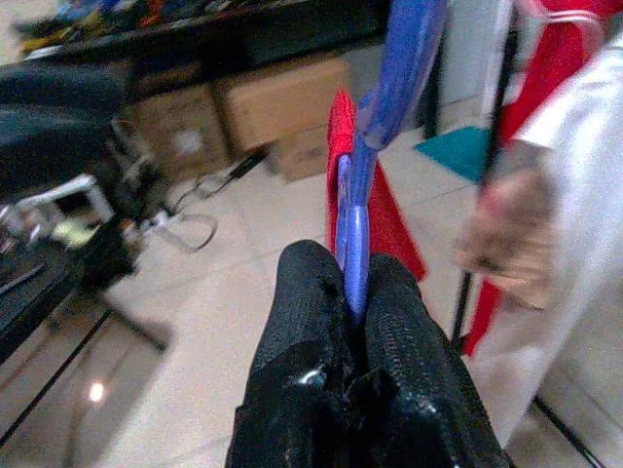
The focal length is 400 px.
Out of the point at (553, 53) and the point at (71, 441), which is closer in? The point at (553, 53) is closest.
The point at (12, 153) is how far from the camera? The point at (12, 153) sits about 12 cm away.
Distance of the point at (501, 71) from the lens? Estimated at 53 cm.
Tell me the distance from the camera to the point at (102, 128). I'd estimate 13 cm.
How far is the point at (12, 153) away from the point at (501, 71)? They're about 57 cm apart.
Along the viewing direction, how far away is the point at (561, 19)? Its depth is about 35 cm.
